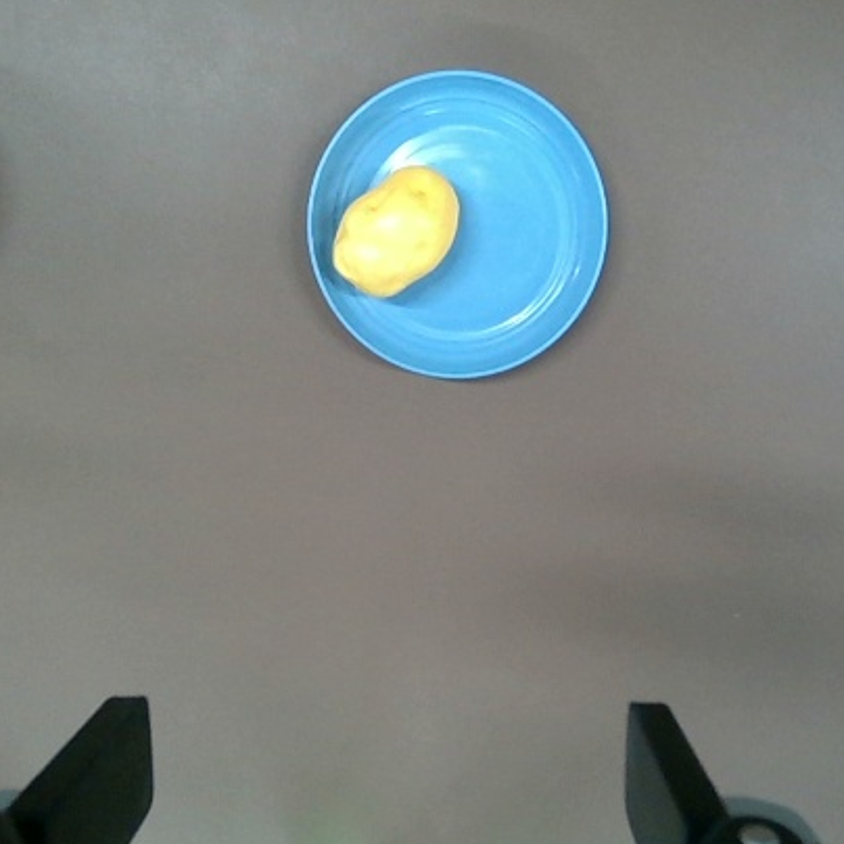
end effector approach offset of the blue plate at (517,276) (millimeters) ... 407
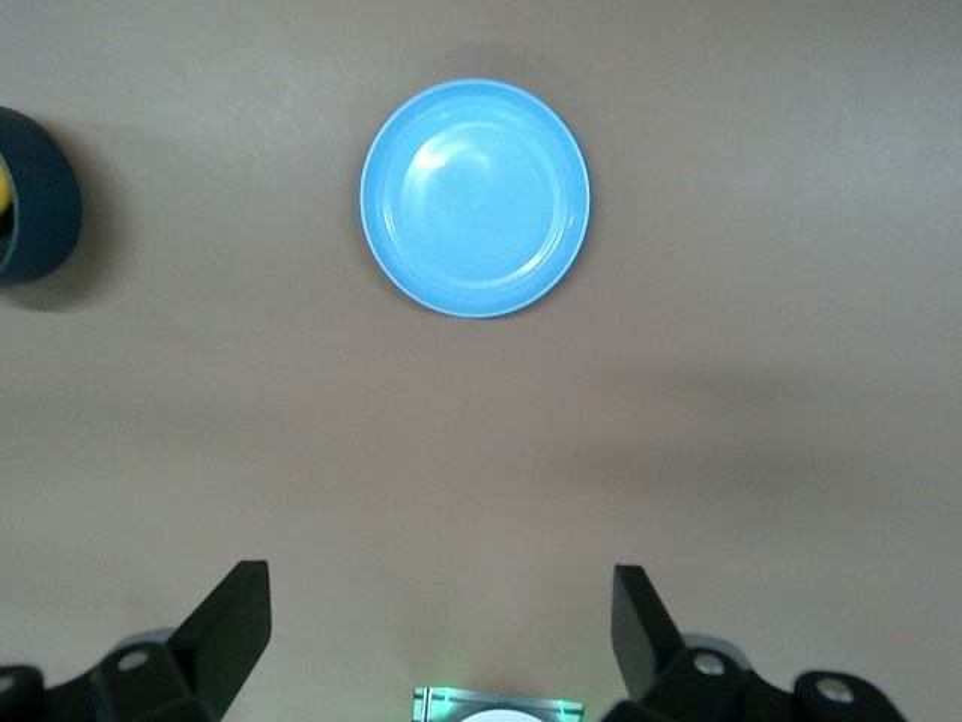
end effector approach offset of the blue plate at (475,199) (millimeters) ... 373
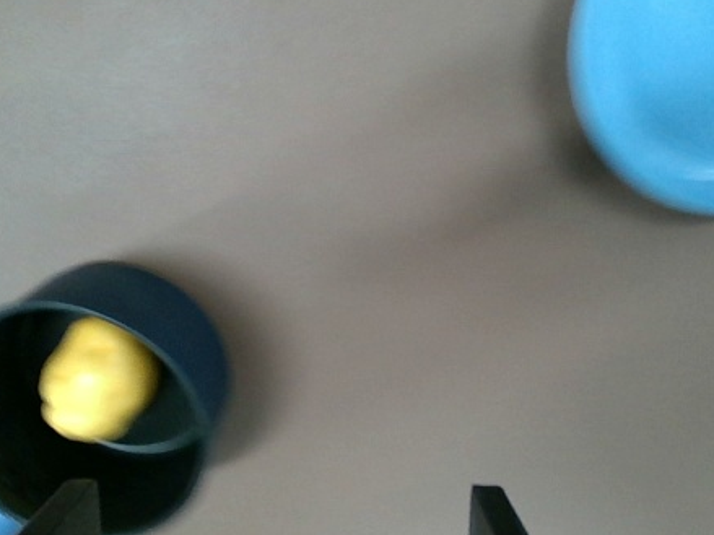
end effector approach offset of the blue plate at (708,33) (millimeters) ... 189
